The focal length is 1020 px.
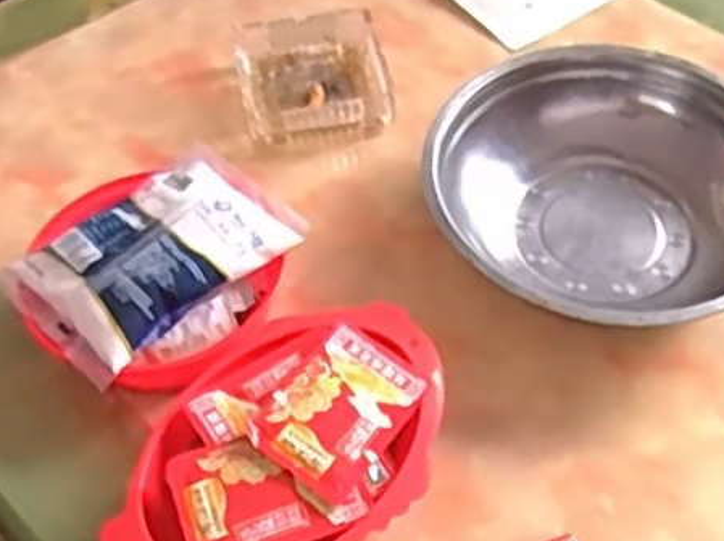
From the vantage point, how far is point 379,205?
78.6 cm

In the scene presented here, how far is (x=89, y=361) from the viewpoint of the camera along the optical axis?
0.642m

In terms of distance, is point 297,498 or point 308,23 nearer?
point 297,498

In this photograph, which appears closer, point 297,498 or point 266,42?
point 297,498

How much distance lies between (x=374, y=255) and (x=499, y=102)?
0.504 ft

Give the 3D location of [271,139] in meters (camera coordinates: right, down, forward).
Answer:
(-0.072, -0.106, 0.820)

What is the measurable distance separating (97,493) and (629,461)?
329mm

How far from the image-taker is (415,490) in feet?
1.912

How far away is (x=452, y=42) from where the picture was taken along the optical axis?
90.2 cm

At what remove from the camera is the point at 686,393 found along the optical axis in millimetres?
660

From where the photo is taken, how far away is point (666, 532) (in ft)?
1.983

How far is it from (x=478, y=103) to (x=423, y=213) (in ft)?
0.309

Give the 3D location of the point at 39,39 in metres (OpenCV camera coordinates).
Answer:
(-0.291, -0.210, 0.936)

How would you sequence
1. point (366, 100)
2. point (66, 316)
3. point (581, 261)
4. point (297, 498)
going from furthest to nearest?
point (366, 100)
point (581, 261)
point (66, 316)
point (297, 498)

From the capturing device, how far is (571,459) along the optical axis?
25.02 inches

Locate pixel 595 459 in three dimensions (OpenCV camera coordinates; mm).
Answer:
(147, 119, 635)

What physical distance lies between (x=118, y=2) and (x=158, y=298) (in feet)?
1.410

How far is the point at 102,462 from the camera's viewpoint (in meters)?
0.657

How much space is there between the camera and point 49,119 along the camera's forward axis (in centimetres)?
86.3

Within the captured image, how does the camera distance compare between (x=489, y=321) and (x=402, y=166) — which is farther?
(x=402, y=166)

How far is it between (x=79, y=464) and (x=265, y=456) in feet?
0.473

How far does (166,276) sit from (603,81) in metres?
0.357

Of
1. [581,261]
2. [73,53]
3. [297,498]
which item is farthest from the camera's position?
[73,53]
